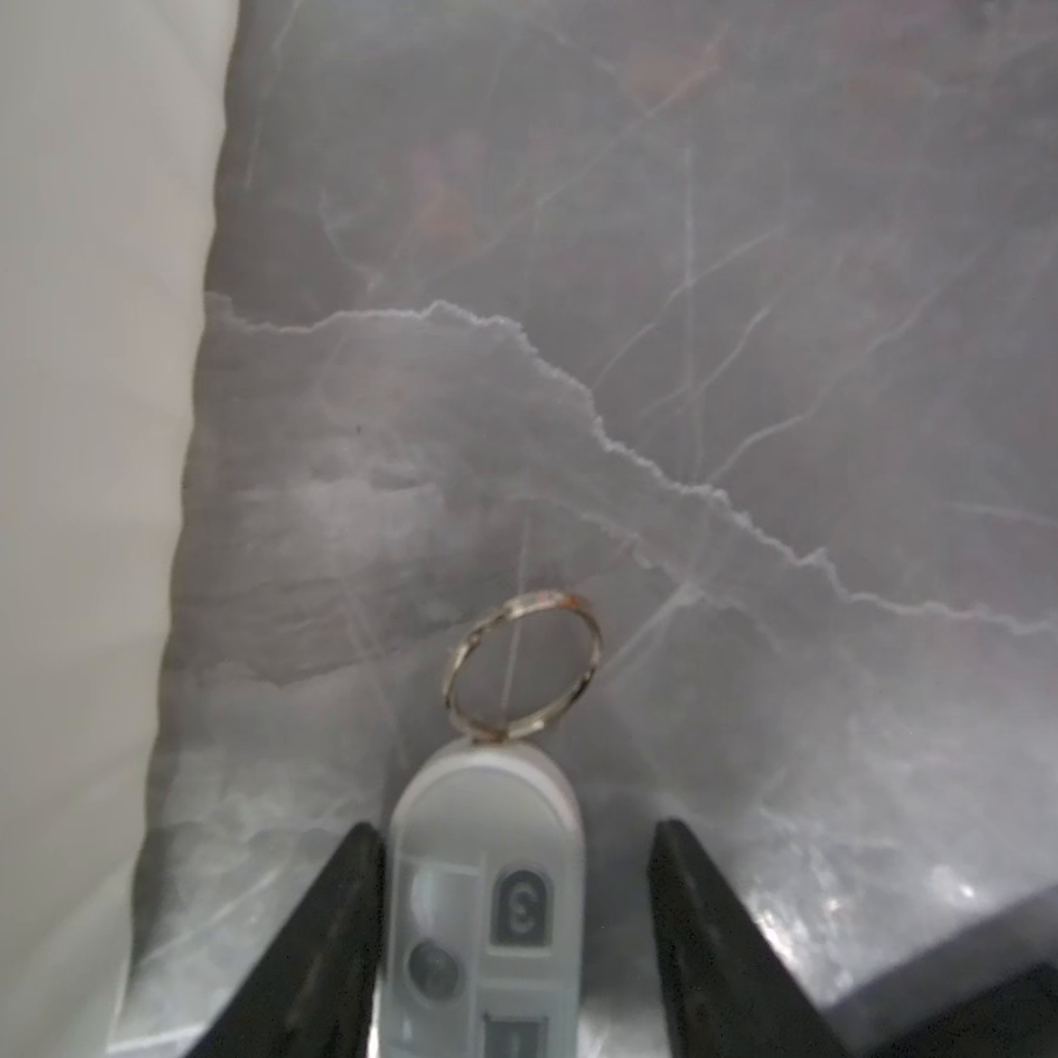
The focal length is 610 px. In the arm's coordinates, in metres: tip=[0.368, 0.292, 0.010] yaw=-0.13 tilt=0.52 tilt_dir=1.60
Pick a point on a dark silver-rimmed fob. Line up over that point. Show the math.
Dark silver-rimmed fob: pixel (1014, 1014)
Where the gripper would land: (497, 858)
Gap right in the picture ≈ 0.071 m
Gap up in the picture ≈ -0.014 m
Picture right, in the arm's axes = (cos(yaw), sin(yaw)) = (cos(-0.13), sin(-0.13)) = (0.992, -0.130)
Picture up, in the arm's axes = (-sin(yaw), cos(yaw)) = (0.130, 0.992)
Move = gap right × picture right + gap up × picture up = 0.071 × (0.992, -0.130) + (-0.014) × (0.130, 0.992) = (0.069, -0.023) m
Goal = tip + move = (0.368, 0.292) + (0.069, -0.023) = (0.437, 0.269) m
Length of the move = √(0.069² + (-0.023)²) = 0.073 m
Lined up before moving (within 0.02 m)? 0.073 ≥ 0.02, so no
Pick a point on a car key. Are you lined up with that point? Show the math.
Car key: pixel (485, 921)
Where the gripper would land: (497, 858)
Gap right in the picture ≈ -0.001 m
Gap up in the picture ≈ 0.000 m
Picture right, in the arm's axes = (cos(yaw), sin(yaw)) = (cos(-0.13), sin(-0.13)) = (0.992, -0.130)
Picture up, in the arm's axes = (-sin(yaw), cos(yaw)) = (0.130, 0.992)
Move = gap right × picture right + gap up × picture up = -0.001 × (0.992, -0.130) + 0.000 × (0.130, 0.992) = (-0.001, 0.000) m
Goal = tip + move = (0.368, 0.292) + (-0.001, 0.000) = (0.367, 0.292) m
Length of the move = √((-0.001)² + 0.000²) = 0.001 m
Lined up (within 0.02 m)? 0.001 < 0.02, so yes
